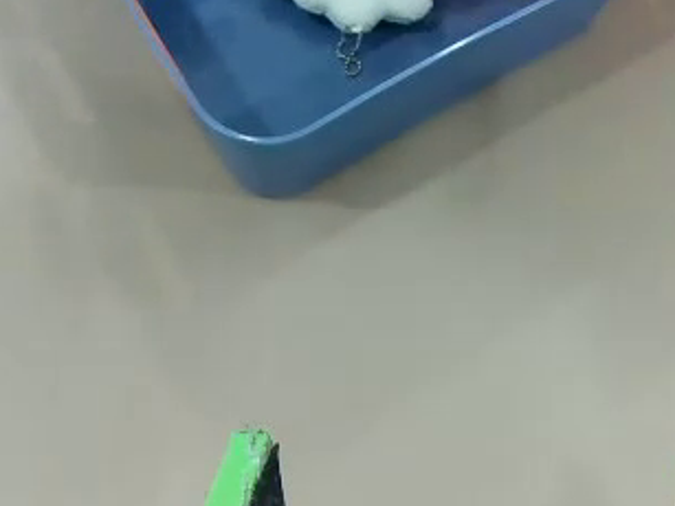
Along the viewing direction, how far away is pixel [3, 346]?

16.5 inches

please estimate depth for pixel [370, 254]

17.2 inches

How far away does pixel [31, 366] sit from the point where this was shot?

16.4 inches

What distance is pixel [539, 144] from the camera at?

18.1 inches

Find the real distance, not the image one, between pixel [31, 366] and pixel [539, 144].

12.5 inches

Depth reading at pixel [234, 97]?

17.8 inches

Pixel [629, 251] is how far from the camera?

17.4 inches

